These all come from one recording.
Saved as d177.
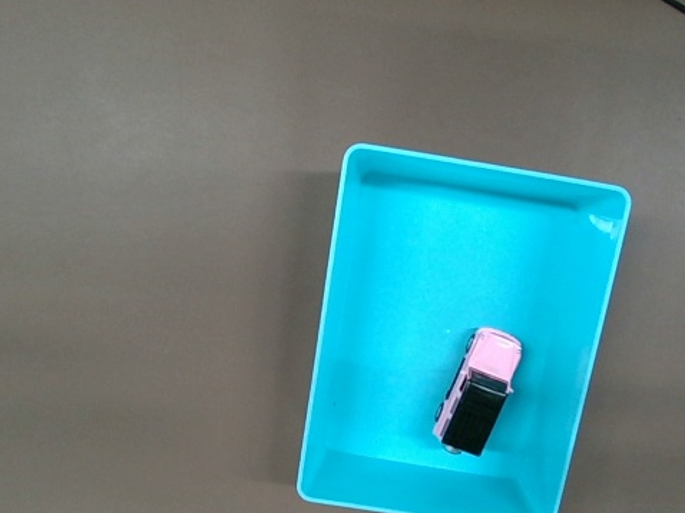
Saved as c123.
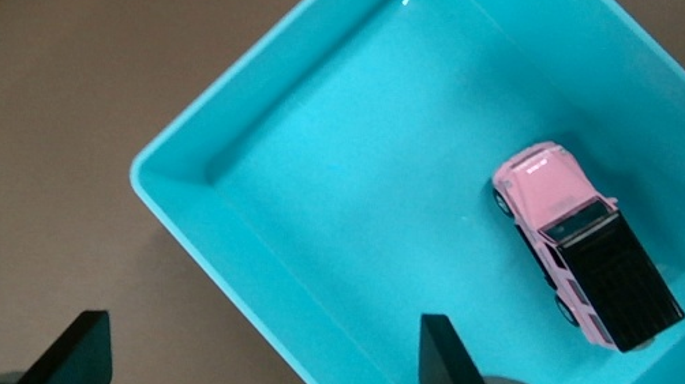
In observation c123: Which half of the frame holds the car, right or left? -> right
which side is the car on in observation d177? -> right
